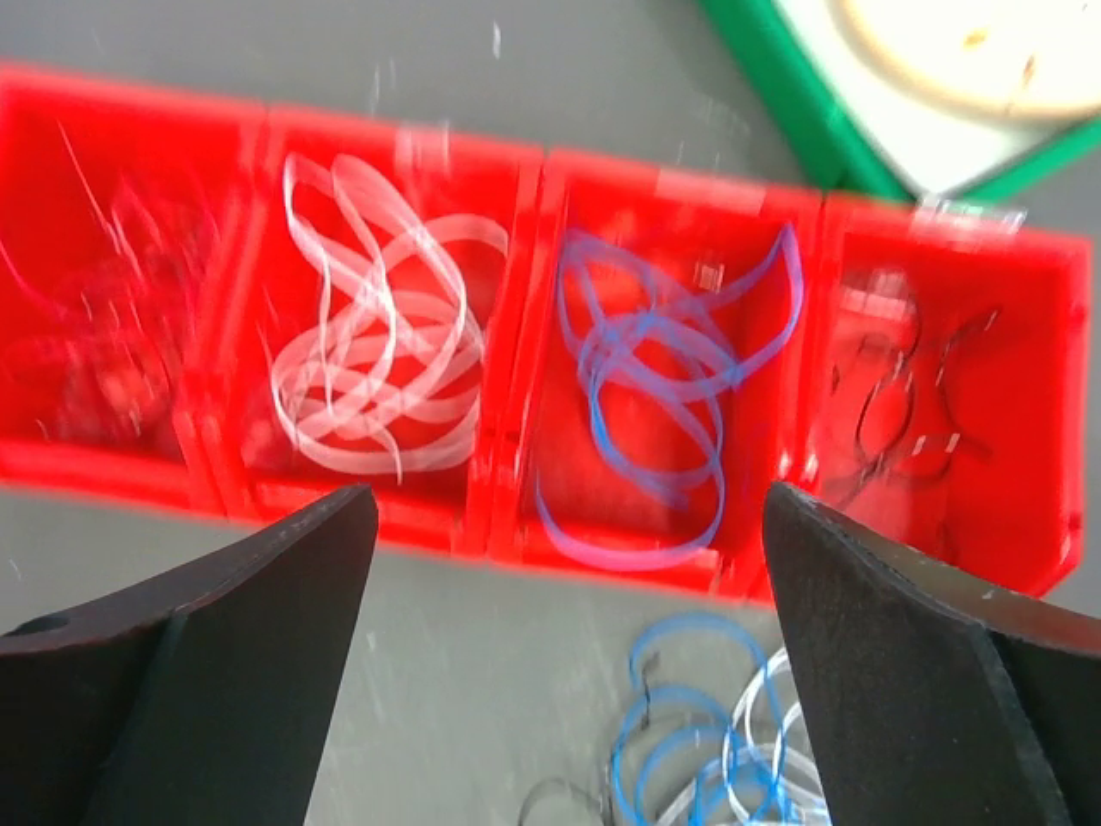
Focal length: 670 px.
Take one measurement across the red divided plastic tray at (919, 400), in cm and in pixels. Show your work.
Real size ≈ 18.2 cm
Edge pixels: (499, 565), (567, 152)
Size in pixels = √((567 - 499)² + (565 - 152)²) = 419 px
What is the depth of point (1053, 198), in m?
0.376
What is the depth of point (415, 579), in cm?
33.9
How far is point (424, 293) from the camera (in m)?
0.342
